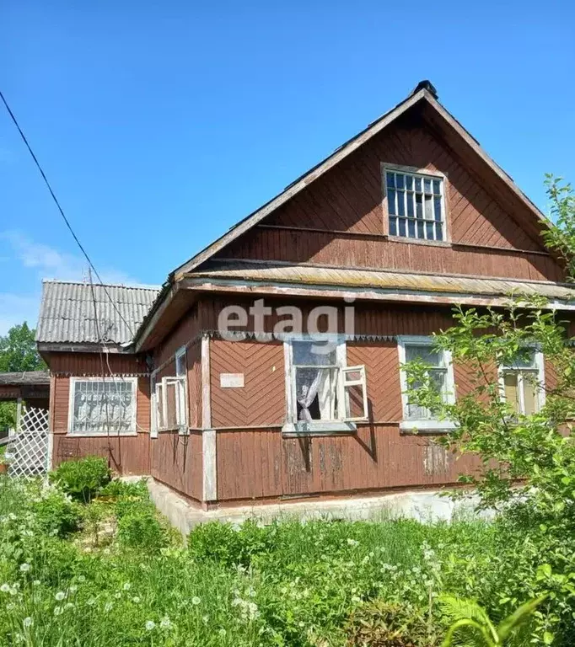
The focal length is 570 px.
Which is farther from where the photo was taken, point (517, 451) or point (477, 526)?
point (477, 526)

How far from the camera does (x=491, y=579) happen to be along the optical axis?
3.47 meters

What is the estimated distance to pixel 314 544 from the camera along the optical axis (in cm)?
625

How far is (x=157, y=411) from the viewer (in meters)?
12.5

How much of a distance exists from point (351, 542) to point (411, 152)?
7516mm

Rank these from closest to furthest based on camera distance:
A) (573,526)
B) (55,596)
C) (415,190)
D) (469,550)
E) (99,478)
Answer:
(573,526), (55,596), (469,550), (415,190), (99,478)

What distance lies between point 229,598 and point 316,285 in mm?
4878

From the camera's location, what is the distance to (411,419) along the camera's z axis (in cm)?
905

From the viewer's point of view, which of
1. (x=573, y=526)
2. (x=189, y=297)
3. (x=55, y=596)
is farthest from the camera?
(x=189, y=297)

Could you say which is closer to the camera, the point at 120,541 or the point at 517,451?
the point at 517,451

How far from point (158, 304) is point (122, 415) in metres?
6.05

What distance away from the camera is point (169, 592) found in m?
4.66

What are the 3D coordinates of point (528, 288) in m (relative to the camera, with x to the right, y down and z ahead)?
(4.44, -0.64, 10.48)

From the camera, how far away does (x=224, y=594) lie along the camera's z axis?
4559mm

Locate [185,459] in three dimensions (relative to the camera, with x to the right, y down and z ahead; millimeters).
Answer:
(-1659, 2205, 9211)

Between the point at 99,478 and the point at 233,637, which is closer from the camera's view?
the point at 233,637

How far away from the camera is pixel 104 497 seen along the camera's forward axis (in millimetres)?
11734

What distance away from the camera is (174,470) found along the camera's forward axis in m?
10.2

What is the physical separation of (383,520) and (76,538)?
4.45m

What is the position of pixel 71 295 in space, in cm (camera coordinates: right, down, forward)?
(-629, -82, 1655)

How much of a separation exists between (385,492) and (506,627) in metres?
6.42

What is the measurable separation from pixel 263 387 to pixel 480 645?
5.73 metres

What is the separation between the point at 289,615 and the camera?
158 inches
